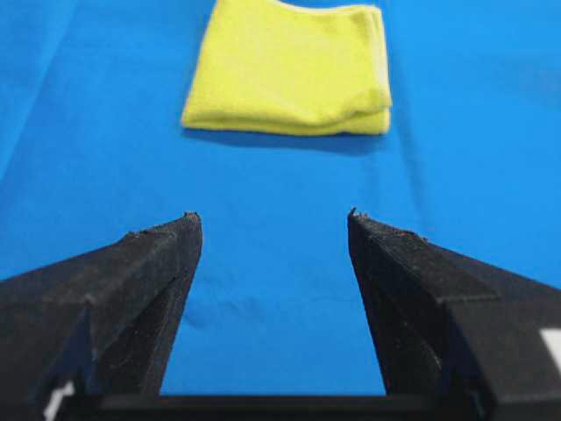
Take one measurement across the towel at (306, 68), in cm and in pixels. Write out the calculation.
Actual size ≈ 14.4 cm
Edge pixels: (198, 62), (388, 73)
Size in the image = √((388 − 198)² + (73 − 62)²) = 190 px
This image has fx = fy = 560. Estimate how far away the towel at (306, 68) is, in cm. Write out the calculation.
Distance from the camera = focal length × actual size ÷ size in the image = 560 × 14.4 ÷ 190 = 42.4 cm
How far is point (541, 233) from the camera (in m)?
0.349
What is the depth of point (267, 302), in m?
0.327
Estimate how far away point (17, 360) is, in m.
0.090
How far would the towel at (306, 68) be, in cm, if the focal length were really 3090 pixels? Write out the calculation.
Distance from the camera = focal length × actual size ÷ size in the image = 3090 × 14.4 ÷ 190 = 234.2 cm
